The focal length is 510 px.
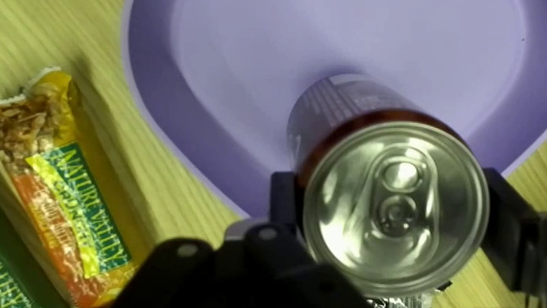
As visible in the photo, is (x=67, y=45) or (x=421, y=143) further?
(x=67, y=45)

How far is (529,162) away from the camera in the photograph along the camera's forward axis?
27.1 cm

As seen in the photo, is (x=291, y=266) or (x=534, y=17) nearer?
(x=291, y=266)

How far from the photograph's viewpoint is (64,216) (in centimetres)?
24.9

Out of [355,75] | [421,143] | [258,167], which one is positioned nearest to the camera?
[421,143]

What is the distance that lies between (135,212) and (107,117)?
0.053 metres

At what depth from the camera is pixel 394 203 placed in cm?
15.1

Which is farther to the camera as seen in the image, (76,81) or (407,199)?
(76,81)

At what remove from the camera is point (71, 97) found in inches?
9.64

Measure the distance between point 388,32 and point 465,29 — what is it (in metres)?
0.038

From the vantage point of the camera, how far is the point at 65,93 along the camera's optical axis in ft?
0.794

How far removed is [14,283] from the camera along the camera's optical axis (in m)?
0.265

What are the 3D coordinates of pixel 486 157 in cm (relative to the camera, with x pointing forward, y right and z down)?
(25.1, 10.6, 0.2)

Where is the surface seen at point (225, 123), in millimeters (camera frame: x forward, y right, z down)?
(260, -24, -16)

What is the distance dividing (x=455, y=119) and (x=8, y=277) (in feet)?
0.787

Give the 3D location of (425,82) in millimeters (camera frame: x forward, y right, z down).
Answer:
(254, 76, -36)

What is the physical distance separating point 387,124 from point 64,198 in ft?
0.550

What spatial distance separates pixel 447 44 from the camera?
0.249m

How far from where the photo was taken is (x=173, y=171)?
27.0 centimetres

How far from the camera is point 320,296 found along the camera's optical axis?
90 millimetres

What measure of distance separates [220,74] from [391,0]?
0.295ft

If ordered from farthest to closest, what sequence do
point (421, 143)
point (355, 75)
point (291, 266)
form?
1. point (355, 75)
2. point (421, 143)
3. point (291, 266)
